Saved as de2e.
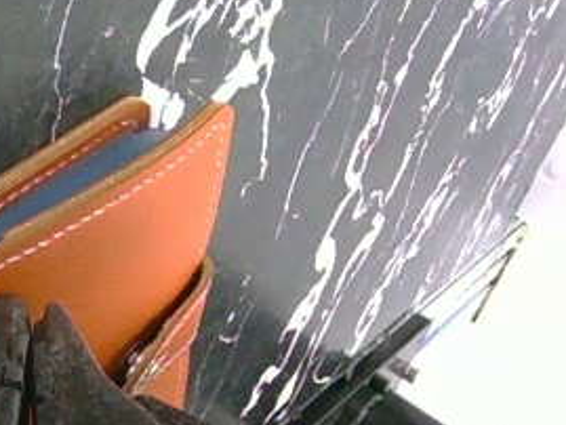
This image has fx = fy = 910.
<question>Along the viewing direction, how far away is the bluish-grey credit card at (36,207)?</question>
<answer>About 0.142 metres</answer>
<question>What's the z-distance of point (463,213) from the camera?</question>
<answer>About 0.533 metres</answer>
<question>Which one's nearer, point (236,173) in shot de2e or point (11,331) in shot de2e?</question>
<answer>Point (11,331) in shot de2e</answer>
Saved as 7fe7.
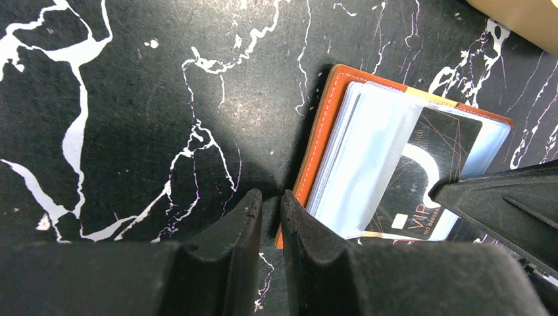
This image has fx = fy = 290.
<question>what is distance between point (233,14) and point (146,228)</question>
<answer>About 0.101 metres</answer>
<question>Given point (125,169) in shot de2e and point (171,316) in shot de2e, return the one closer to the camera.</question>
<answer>Point (125,169) in shot de2e</answer>
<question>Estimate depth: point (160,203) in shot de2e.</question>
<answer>About 0.162 metres</answer>
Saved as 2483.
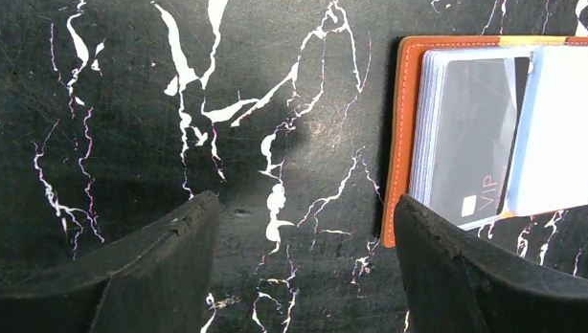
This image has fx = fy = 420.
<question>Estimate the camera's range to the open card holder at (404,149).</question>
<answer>About 0.191 metres</answer>
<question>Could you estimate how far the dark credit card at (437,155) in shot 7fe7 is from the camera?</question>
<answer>About 0.174 metres</answer>
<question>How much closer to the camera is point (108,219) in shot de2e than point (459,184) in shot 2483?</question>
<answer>0.052 metres</answer>
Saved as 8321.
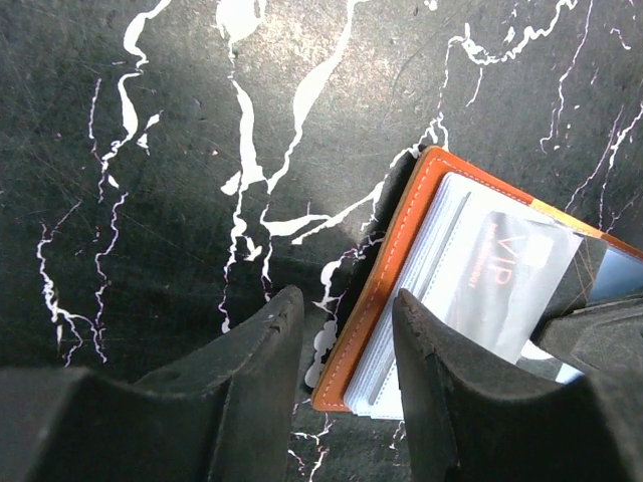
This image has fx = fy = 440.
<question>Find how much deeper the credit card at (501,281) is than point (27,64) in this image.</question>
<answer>About 0.050 metres</answer>
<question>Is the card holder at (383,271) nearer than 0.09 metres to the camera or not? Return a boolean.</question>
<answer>False</answer>
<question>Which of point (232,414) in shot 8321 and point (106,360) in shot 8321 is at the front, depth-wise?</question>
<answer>Point (232,414) in shot 8321</answer>
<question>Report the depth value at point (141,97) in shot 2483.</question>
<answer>About 0.154 metres</answer>
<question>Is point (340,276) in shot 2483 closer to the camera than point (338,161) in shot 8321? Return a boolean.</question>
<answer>False</answer>
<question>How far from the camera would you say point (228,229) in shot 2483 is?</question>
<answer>About 0.185 metres</answer>
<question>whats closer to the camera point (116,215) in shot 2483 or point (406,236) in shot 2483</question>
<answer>Point (406,236) in shot 2483</answer>
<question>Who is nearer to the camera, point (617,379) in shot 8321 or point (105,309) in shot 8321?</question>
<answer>Point (617,379) in shot 8321</answer>
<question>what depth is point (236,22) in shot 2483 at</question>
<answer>About 0.155 metres</answer>
